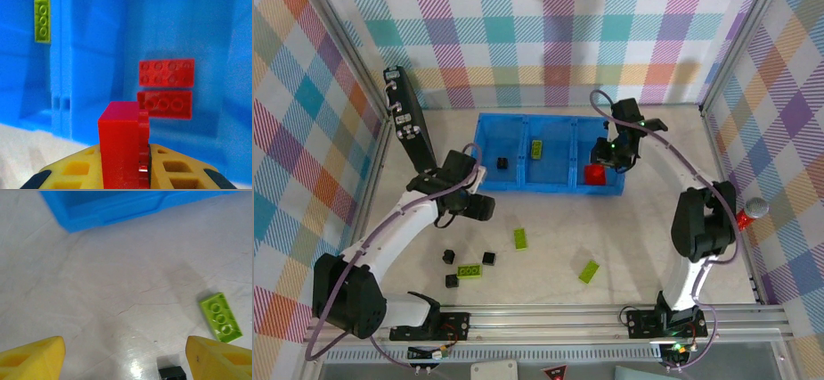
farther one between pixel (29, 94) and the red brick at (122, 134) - pixel (29, 94)
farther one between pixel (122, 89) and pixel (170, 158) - pixel (122, 89)
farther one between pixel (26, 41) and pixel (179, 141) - pixel (26, 41)
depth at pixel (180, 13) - 0.187m
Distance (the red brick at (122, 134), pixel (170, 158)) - 0.025m
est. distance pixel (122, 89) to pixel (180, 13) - 0.121m
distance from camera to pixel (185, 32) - 0.188m
